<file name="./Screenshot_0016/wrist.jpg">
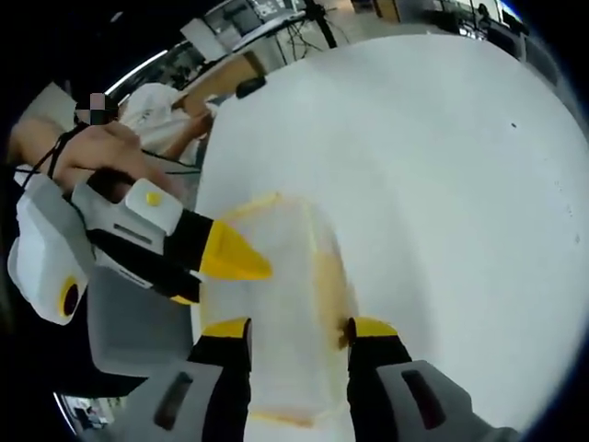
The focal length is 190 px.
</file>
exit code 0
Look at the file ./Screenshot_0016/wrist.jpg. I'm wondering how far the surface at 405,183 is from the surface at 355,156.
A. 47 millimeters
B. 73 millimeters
B
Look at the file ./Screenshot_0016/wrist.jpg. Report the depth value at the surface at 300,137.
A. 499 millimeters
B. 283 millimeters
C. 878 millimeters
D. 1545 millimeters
B
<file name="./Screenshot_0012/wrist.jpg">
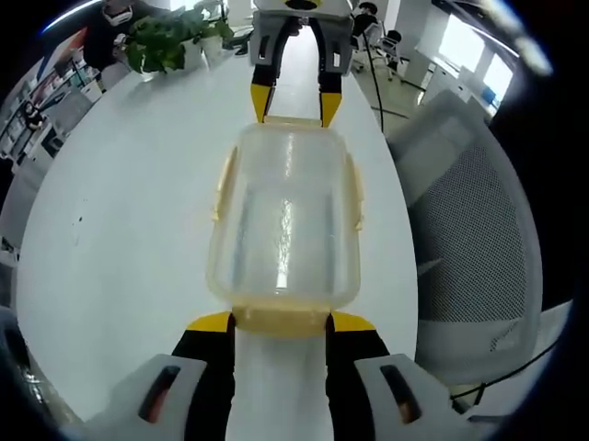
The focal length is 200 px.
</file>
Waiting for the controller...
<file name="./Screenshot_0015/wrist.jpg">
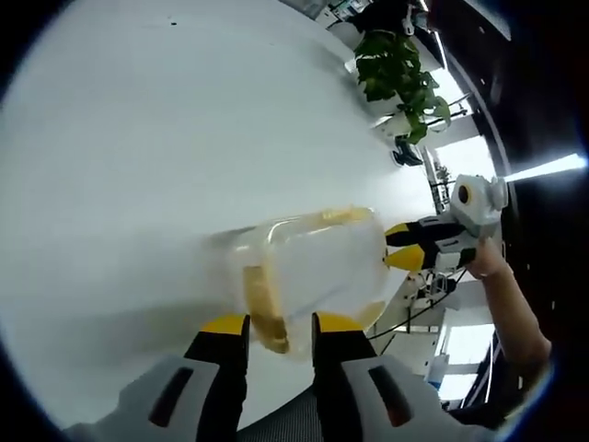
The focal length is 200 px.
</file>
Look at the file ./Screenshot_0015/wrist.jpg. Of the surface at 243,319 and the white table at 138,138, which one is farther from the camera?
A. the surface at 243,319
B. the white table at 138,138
B
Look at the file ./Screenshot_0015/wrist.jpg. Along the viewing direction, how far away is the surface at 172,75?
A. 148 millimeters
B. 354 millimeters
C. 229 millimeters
A
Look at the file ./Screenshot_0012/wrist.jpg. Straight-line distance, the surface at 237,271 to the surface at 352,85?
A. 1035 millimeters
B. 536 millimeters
B
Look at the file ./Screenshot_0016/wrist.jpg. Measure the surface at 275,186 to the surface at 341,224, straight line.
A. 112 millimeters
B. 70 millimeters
A
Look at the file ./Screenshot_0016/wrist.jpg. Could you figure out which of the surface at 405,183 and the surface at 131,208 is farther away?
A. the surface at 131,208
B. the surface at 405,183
B
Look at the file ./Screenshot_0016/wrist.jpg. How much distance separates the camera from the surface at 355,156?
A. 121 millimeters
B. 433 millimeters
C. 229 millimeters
C
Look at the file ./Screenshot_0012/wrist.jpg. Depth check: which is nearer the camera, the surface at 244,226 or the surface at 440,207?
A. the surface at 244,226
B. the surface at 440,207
A
